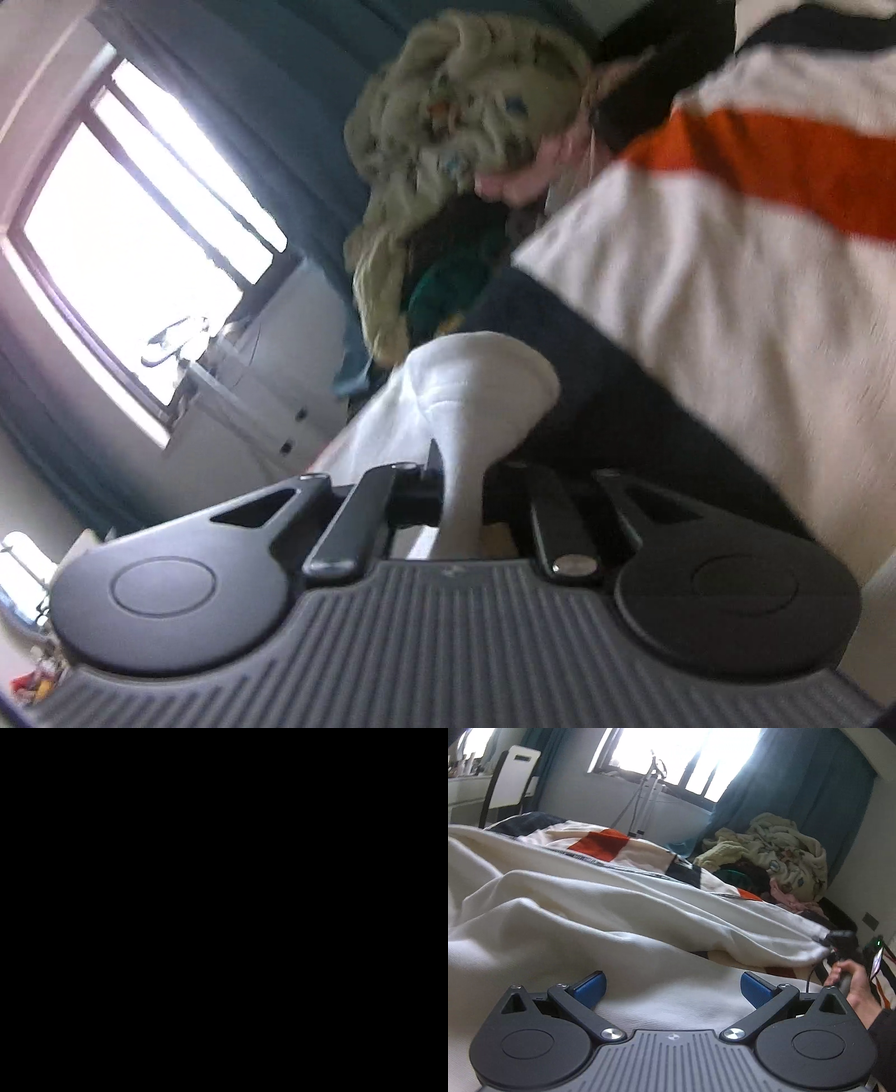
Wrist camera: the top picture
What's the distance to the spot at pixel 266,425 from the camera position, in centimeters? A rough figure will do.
140 centimeters.
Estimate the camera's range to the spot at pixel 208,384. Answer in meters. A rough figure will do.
1.14 meters or so.
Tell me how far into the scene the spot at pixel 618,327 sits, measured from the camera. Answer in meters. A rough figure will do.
0.21 meters.
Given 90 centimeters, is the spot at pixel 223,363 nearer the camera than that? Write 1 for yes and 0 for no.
0
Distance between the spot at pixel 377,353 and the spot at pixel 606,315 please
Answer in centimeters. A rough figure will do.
I'd say 89 centimeters.
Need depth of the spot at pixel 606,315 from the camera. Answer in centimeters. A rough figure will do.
Somewhere near 23 centimeters.
